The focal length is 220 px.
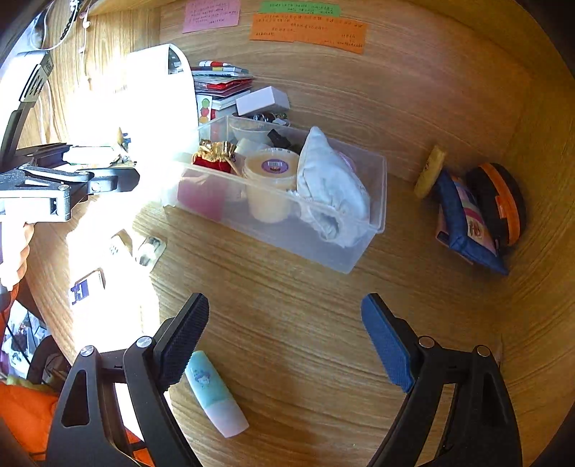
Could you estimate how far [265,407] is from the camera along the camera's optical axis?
13.3 centimetres

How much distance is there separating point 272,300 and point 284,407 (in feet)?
0.316

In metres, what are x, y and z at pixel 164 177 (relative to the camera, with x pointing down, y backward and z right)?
(-0.073, -0.223, -0.139)

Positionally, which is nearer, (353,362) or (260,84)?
(353,362)

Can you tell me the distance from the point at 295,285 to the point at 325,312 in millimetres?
39

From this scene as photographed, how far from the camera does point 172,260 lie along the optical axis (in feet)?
0.695

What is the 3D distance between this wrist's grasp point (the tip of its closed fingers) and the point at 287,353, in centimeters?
6.6

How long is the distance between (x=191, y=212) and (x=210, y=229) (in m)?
0.037

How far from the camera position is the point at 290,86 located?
337 millimetres

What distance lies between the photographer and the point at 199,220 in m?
0.254

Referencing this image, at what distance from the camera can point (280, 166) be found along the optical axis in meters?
0.226

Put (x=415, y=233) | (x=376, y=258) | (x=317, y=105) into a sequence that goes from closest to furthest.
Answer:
(x=376, y=258), (x=415, y=233), (x=317, y=105)

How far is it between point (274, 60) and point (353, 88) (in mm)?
153

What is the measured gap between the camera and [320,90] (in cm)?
32.6

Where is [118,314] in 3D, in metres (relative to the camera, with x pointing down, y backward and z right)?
(0.071, -0.161, -0.161)

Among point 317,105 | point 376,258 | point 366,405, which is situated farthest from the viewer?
point 317,105

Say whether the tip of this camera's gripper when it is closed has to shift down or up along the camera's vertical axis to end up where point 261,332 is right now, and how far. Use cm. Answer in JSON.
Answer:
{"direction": "down", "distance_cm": 4.0}

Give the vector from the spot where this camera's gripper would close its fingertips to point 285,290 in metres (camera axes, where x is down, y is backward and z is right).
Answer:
(0.010, -0.077, 0.000)

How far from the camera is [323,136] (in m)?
0.207

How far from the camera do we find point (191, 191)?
22.3 centimetres

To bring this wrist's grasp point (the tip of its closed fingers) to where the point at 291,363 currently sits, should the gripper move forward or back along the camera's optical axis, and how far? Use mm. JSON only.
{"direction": "forward", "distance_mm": 31}

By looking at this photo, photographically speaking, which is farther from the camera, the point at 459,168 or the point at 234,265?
the point at 459,168

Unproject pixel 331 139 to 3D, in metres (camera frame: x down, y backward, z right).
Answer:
(-0.137, -0.275, 0.064)

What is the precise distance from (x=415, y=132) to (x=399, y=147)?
0.043 metres

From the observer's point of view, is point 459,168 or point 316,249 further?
point 459,168

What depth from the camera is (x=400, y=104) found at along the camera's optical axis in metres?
0.288

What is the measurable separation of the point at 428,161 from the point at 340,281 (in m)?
0.271
